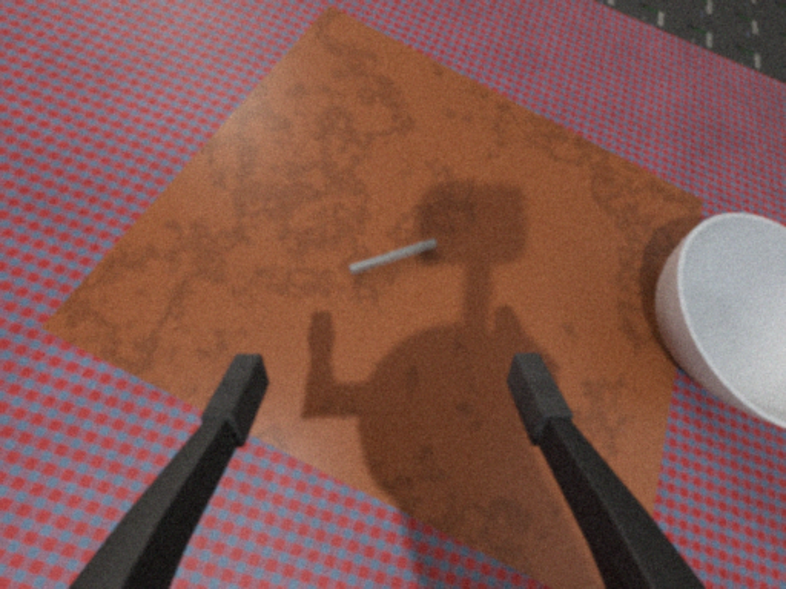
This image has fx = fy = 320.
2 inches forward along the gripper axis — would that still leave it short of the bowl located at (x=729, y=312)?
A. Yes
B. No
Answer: A. Yes
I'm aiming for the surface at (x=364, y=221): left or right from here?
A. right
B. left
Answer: B. left
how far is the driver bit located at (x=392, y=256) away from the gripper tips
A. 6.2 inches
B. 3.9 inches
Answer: B. 3.9 inches
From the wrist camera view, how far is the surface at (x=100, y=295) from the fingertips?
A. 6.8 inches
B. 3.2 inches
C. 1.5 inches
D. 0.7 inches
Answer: A. 6.8 inches
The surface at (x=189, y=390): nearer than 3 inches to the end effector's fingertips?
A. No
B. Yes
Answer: A. No
